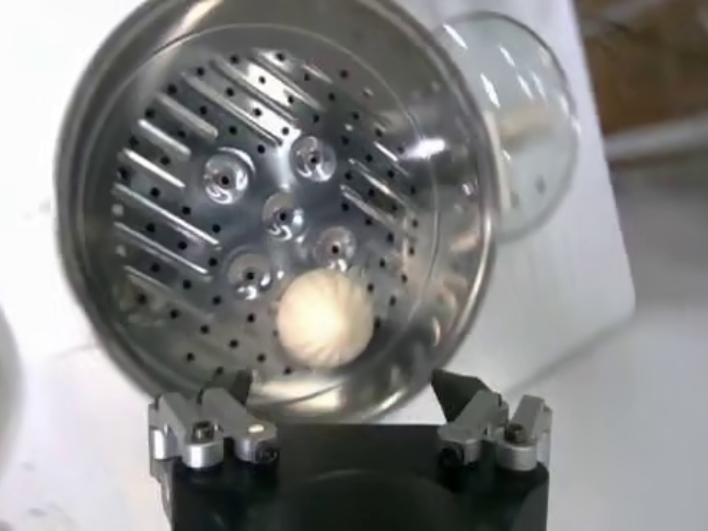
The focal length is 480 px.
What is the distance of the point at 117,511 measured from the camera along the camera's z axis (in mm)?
448

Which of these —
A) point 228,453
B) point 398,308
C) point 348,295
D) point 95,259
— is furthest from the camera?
point 398,308

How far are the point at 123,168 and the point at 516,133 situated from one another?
0.438 meters

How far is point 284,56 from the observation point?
0.364m

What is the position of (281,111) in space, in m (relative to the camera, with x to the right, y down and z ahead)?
(-0.056, -0.117, 0.363)

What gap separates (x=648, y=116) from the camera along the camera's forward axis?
5.731ft

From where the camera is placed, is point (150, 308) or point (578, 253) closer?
point (150, 308)

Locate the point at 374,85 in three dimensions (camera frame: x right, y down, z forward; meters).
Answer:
(0.016, -0.148, 0.397)

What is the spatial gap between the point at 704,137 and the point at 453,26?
1218mm

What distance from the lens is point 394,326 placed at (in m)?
0.404

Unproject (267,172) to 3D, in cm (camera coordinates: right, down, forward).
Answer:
(-6.6, -7.0, 36.0)

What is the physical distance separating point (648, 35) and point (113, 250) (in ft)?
6.080

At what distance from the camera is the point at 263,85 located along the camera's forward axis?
0.356m

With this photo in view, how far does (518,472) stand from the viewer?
0.490 ft

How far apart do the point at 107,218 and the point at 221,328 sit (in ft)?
0.363

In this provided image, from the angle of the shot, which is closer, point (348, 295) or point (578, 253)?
point (348, 295)

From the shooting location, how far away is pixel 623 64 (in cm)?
168.3

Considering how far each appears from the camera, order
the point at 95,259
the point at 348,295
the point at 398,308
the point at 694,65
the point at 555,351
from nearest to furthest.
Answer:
the point at 95,259 < the point at 348,295 < the point at 398,308 < the point at 555,351 < the point at 694,65

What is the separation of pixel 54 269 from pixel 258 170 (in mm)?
228

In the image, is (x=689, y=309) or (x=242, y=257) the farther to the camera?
(x=689, y=309)

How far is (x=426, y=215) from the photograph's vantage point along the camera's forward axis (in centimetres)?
42.1

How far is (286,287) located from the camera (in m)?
0.371

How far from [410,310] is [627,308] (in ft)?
1.656
